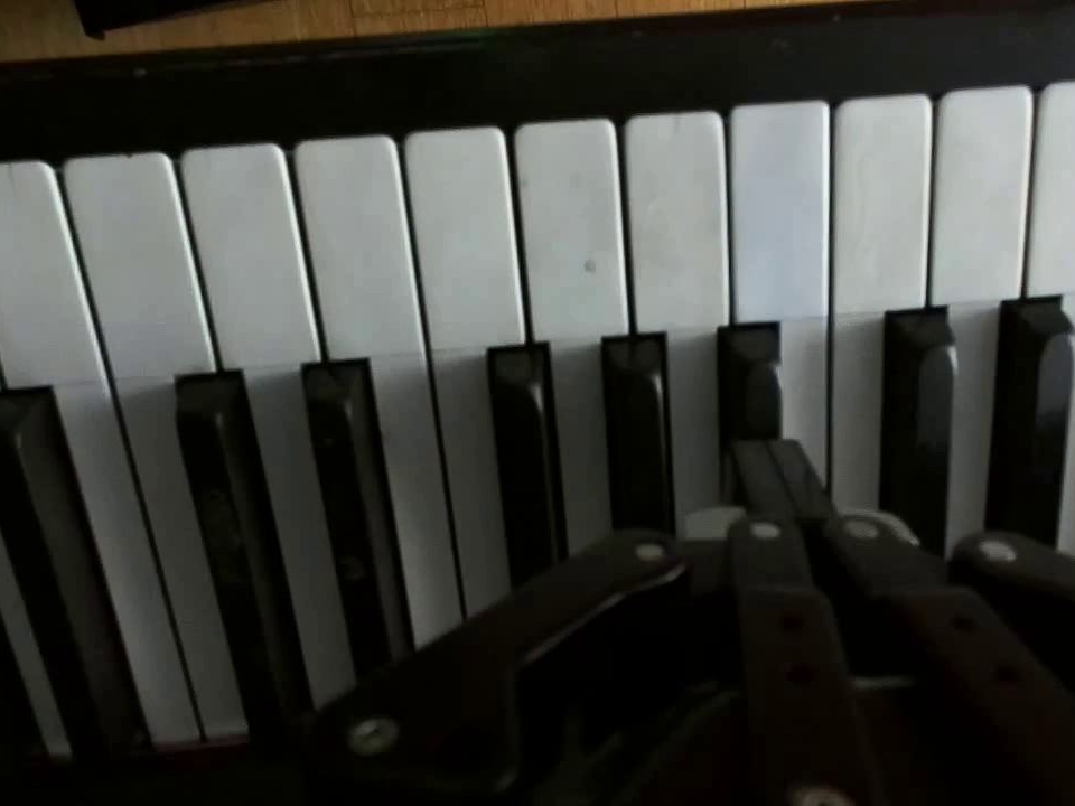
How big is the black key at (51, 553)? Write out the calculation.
Physical size ≈ 9.5 cm
Opposite edges: (7, 391), (108, 758)
Apparent size = √((108 - 7)² + (758 - 391)²) = 381 px
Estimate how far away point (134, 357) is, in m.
0.184
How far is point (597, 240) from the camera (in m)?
0.185
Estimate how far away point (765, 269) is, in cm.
19.0
